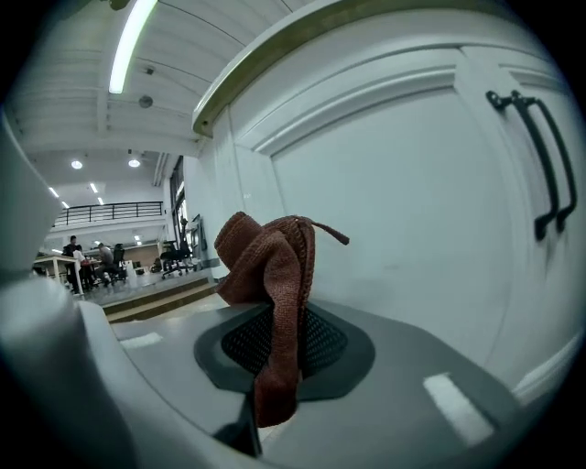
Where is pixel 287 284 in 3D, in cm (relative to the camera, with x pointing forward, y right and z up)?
(8.3, -0.3, -3.4)

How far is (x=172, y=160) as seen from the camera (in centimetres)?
365.6

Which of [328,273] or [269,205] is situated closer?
[328,273]

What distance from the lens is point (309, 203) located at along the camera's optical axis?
0.121 meters

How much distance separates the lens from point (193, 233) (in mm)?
2679

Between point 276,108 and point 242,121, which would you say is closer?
point 276,108

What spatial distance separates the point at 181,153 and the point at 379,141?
11.309 ft

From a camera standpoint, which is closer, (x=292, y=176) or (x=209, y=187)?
(x=292, y=176)

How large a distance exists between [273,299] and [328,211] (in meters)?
0.079

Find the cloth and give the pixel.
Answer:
(270, 267)

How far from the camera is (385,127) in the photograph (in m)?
0.081

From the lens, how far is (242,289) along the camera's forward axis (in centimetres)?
9.0

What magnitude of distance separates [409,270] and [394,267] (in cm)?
1.2

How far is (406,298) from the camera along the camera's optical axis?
0.084 m

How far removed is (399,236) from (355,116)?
0.340 feet

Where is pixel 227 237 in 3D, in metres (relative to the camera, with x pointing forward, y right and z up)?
(0.090, -0.045, -0.005)

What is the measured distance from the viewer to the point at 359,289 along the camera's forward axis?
10.4cm

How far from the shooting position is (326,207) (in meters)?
0.113
